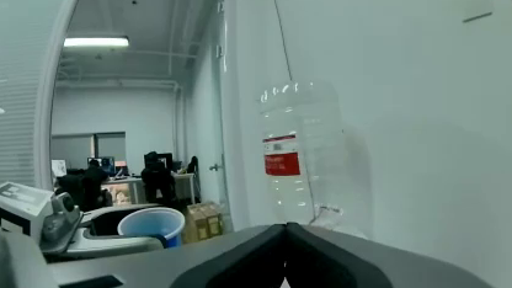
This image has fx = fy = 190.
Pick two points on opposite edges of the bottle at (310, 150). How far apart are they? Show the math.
Real size: about 21.8 cm
Edges: (265, 155), (344, 148)
Apparent size = sqrt((344 - 265)^2 + (155 - 148)^2) = 79 px
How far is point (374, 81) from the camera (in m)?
0.581
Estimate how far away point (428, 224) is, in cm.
43.7
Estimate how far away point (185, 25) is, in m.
2.763
